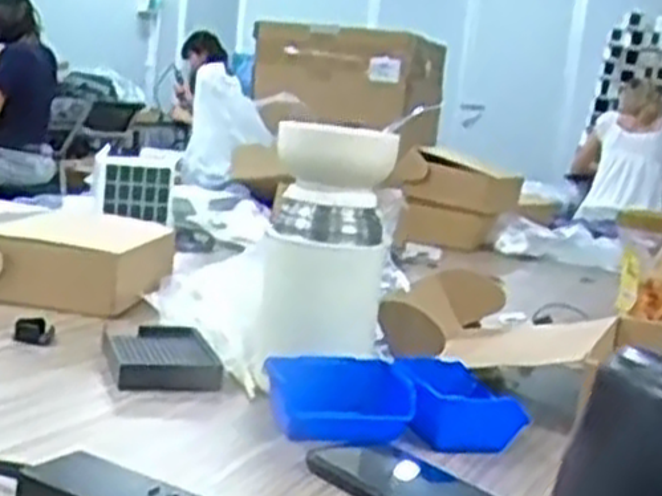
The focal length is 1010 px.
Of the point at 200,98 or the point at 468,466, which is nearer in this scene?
the point at 468,466

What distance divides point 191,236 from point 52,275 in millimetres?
660

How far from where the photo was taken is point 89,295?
3.799 feet

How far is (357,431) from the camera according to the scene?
0.800 m

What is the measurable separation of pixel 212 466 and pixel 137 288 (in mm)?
489

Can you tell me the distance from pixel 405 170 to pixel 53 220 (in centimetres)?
82.6

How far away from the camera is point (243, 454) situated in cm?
78.8

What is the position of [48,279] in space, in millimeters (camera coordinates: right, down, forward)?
(-319, 35, 1145)

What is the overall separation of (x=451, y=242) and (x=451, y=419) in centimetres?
156.4

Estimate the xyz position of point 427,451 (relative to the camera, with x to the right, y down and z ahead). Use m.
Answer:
(0.078, 0.164, 0.816)

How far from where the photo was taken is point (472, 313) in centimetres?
118.0

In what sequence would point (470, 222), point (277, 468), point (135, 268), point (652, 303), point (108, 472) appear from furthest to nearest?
point (470, 222) > point (652, 303) > point (135, 268) > point (277, 468) > point (108, 472)

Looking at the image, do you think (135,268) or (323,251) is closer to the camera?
(323,251)

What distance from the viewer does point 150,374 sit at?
911 mm

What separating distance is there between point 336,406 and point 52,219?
3.509 feet

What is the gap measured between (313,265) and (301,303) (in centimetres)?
4.2

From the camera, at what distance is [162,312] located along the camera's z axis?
1.182 m

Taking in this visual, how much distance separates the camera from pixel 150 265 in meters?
1.261

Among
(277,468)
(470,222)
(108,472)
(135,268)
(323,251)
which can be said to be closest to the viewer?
(108,472)

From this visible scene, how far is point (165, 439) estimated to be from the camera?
2.619 feet

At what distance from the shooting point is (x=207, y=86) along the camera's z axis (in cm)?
240.4

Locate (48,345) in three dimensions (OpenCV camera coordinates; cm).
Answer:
(-28.1, 9.7, 100.8)

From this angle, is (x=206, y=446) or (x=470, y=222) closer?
(x=206, y=446)
